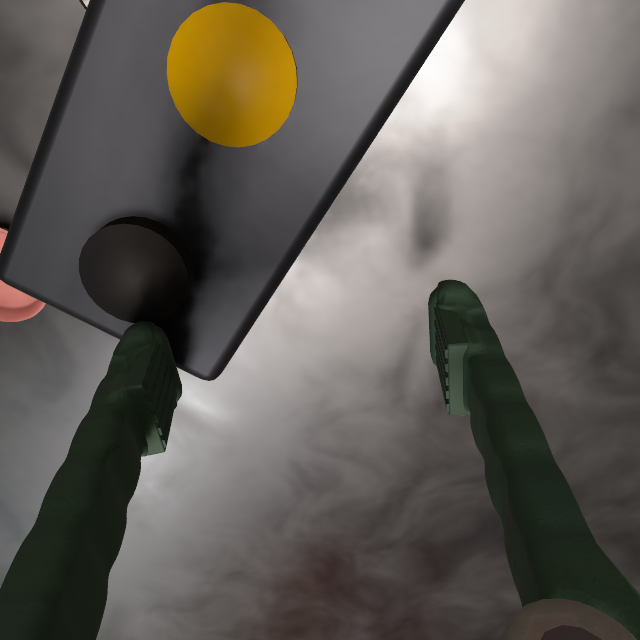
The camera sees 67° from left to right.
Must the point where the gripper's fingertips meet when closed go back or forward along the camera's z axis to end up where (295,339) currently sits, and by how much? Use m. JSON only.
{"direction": "forward", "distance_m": 0.076}

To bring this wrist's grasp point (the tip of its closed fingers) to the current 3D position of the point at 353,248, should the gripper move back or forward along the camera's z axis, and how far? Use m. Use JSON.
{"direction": "forward", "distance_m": 0.053}

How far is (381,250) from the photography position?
0.756 feet

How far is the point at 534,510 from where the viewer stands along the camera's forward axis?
8.5 cm

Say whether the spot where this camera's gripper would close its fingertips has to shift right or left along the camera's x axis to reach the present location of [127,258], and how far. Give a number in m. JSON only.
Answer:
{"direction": "left", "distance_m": 0.054}

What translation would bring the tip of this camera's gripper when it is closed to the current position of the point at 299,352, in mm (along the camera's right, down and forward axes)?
(-4, 9, 80)

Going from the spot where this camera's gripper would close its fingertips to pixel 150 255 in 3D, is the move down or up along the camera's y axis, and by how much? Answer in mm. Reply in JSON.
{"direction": "up", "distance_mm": 29}

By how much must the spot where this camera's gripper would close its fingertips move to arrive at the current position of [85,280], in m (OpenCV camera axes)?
(-0.071, -0.021, -0.016)

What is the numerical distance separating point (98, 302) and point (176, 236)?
3.5 cm

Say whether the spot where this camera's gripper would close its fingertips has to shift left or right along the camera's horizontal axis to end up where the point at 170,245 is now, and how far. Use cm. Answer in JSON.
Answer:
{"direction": "left", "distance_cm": 4.1}

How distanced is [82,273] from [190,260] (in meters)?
0.035

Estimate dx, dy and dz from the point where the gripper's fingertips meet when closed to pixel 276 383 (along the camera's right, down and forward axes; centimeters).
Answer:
(-1.7, 2.7, 8.9)

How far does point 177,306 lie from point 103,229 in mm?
34

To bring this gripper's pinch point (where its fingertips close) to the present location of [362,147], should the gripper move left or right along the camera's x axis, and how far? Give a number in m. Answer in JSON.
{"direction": "right", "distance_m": 0.020}

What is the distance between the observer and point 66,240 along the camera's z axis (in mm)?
165

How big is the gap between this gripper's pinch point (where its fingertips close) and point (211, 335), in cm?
3.5

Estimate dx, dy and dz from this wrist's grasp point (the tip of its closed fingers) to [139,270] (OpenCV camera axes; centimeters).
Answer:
(-5.0, -2.4, -2.3)

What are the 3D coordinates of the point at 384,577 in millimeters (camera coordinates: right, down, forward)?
(46, 184, 345)

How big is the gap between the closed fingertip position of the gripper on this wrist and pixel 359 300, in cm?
7.4

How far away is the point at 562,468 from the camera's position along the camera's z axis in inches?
11.70
